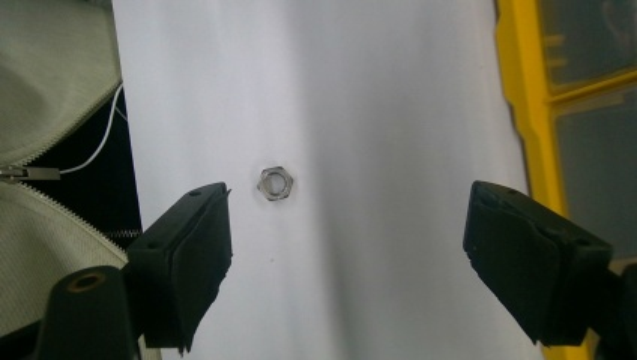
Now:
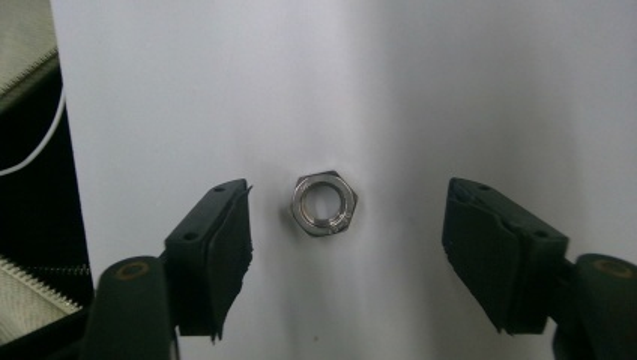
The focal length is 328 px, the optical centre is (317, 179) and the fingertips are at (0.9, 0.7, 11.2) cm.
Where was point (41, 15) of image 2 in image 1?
[93, 69]
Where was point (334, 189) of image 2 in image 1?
[280, 176]
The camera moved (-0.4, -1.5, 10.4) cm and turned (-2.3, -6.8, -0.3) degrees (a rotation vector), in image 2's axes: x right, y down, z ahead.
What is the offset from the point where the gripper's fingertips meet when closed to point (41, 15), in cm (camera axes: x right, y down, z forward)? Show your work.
In image 1: (93, 69)
Lens distortion: small
With the camera's turn undone = (93, 69) rotated by (2.3, 6.8, 0.3) degrees = (144, 61)
Parallax in x = 144 - 41 = 103 px
Pixels from centre = 144 - 317 = -173 px
Depth = (focal length * move right - pixels from centre * move ahead) / parallax = (328 * (-0.4) - (-173) * 10.4) / 103 = (-131.2 - (-1799.2)) / 103 = 1668 / 103 = 16.2 cm
Right of the camera: about -13.8 cm
Down from the camera: about -8.2 cm
Offset = (right, down, depth) - fingertips = (-13.8, -8.2, 16.2) - (0.9, 0.7, 11.2) = (-14.7, -8.9, 5.0) cm
Between the fingers? no
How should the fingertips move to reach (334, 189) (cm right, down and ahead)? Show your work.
In image 1: (280, 176)
Lens distortion: small, but the parallax is too slight for a reliable depth
Depth by eye: about 11.4 cm
Right of the camera = (x - centre x) * depth / focal length = (334 - 317) * 11.4 / 328 = 0.6 cm
Down from the camera = (y - centre y) * depth / focal length = (189 - 179) * 11.4 / 328 = 0.3 cm
Offset = (right, down, depth) - fingertips = (0.6, 0.3, 11.4) - (0.9, 0.7, 11.2) = (-0.3, -0.4, 0.2) cm
Between the fingers? yes
